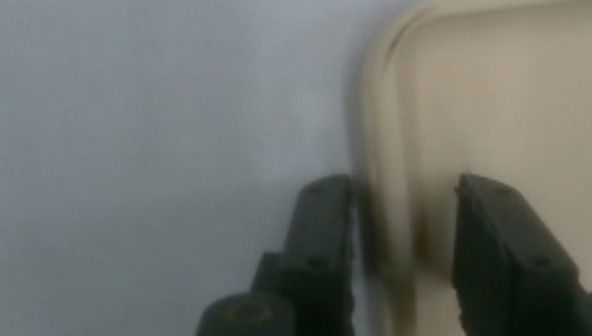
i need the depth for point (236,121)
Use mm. Approximately 106 mm
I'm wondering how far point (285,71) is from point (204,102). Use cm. Approximately 1.6 cm
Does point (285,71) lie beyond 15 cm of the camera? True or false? False
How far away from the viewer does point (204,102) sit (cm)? Approximately 10.5 cm
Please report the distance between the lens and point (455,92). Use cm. Approximately 10.5 cm
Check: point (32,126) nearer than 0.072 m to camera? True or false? False
